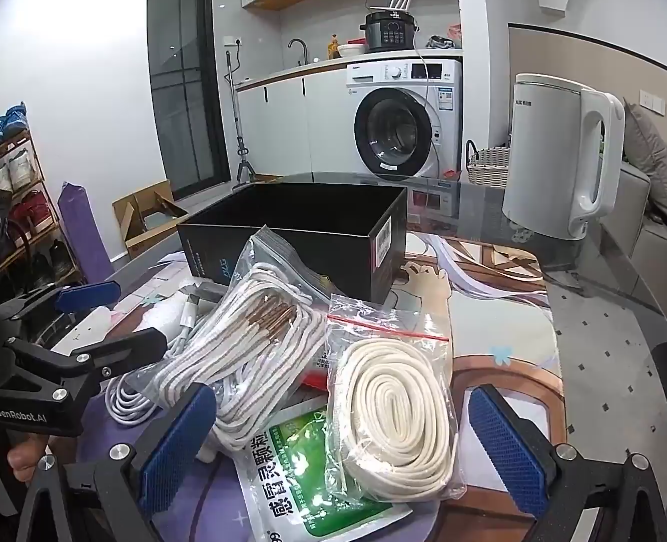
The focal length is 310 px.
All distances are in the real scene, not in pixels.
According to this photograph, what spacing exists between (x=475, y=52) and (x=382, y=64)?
468 millimetres

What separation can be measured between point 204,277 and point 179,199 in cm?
226.0

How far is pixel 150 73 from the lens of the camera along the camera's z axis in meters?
1.584

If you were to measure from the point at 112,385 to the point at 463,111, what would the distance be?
149.4cm

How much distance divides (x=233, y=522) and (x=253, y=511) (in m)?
0.013

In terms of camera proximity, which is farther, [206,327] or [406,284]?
[406,284]

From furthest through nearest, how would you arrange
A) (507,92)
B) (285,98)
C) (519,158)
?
1. (285,98)
2. (507,92)
3. (519,158)

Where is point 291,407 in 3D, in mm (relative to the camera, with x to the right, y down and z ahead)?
(-24, 77, 161)

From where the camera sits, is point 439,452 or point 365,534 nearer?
point 365,534

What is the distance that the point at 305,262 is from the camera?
0.209 m

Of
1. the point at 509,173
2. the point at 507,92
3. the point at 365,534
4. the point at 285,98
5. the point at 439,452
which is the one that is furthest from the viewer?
the point at 285,98

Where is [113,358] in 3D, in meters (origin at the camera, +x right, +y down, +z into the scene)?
(-0.106, 0.038, 0.115)

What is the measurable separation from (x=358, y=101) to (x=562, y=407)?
1637 millimetres

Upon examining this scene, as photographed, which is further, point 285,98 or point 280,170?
point 280,170

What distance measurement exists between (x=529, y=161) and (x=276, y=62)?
2684 millimetres

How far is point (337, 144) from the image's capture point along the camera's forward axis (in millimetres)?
1792

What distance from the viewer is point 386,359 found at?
157 millimetres

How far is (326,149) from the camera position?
1.865 metres

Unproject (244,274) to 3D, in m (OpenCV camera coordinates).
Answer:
(-0.049, 0.001, 0.165)

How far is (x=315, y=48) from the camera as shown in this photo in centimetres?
203.2

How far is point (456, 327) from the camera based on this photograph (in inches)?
8.40

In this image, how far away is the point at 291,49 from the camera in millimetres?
2162

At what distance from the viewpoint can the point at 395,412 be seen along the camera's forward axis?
135mm
